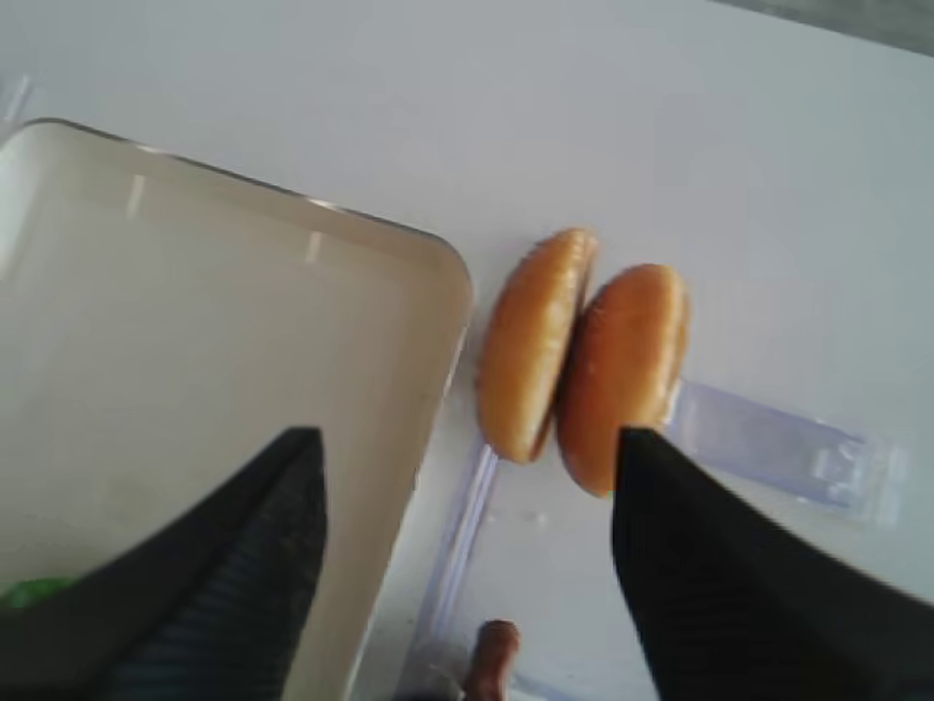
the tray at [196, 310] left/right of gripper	left
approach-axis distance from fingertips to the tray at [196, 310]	22.5 cm
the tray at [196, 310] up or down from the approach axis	down
